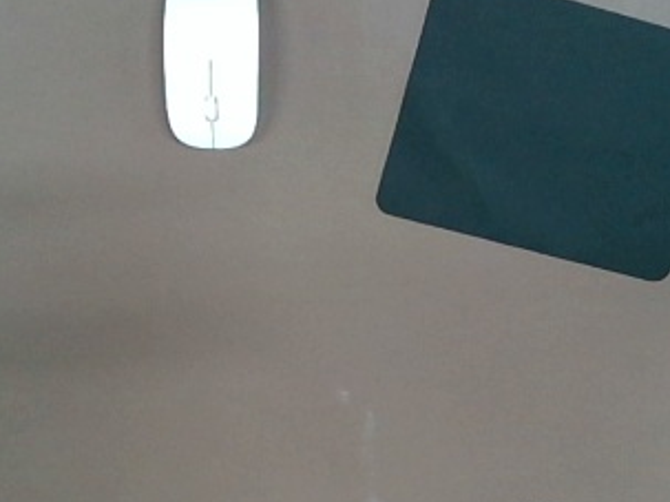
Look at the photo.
3D distance between pixel (23, 301) and pixel (587, 290)	38 cm
distance from pixel (155, 16) to pixel (434, 224)	23 cm
pixel (9, 416) depth	59 cm
